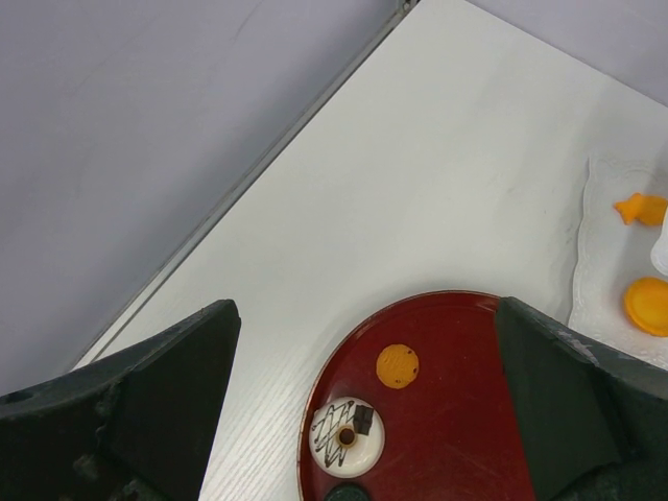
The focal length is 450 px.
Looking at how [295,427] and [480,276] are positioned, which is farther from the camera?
[480,276]

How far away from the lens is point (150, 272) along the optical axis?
49.1cm

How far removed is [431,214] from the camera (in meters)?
0.506

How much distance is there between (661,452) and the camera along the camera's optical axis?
62 millimetres

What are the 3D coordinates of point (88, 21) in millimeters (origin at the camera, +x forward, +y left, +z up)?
(307, 160, 149)

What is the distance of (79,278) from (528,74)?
577 mm

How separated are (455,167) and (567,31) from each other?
0.848ft

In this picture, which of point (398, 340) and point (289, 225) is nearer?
point (398, 340)

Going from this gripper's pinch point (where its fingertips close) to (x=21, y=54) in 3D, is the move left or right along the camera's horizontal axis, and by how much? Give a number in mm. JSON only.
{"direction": "left", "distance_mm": 199}

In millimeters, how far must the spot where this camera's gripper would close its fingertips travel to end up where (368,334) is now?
312

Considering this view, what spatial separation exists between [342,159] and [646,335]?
1.256 ft

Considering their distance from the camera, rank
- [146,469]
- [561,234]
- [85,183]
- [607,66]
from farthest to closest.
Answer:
[607,66]
[561,234]
[85,183]
[146,469]

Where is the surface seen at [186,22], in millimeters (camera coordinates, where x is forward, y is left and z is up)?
(370, 117, 182)

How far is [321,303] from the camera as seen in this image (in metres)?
0.471

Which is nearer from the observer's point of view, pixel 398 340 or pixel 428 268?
pixel 398 340

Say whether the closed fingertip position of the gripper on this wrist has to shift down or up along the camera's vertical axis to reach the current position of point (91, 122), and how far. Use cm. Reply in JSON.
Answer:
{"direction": "up", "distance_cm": 11.5}

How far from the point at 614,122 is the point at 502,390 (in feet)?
1.241

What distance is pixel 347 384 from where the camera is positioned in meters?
0.436

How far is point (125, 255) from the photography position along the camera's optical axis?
1.522 ft

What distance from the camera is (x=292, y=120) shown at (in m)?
0.560

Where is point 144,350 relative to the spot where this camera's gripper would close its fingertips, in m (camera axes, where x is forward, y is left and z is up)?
(-0.045, 0.053, -0.003)

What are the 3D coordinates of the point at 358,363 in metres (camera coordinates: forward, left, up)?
(0.443, -0.025, -0.111)

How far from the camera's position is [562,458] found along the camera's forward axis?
0.096 m

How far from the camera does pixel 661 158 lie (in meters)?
0.527

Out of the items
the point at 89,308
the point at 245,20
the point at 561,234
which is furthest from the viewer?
the point at 561,234

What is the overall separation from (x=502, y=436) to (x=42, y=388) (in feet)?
1.385

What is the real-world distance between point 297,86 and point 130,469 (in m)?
0.520
